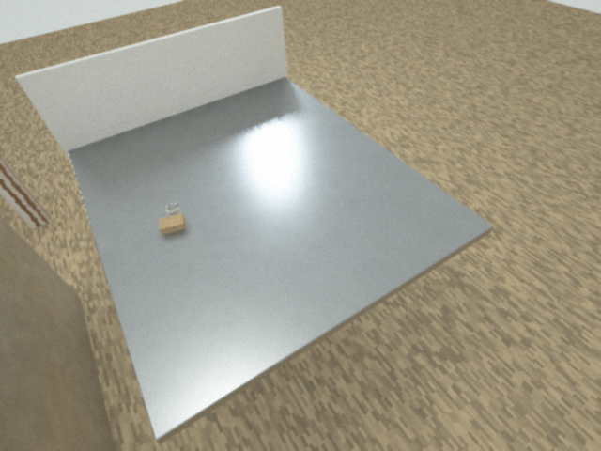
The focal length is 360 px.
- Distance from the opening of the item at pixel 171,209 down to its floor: 1.9 cm
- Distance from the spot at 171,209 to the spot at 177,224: 8.3 cm
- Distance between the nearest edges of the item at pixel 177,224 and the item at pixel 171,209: 1.1 cm
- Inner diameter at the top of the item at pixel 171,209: 3.1 cm
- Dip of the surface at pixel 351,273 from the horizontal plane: 0 degrees
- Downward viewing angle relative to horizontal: 48 degrees
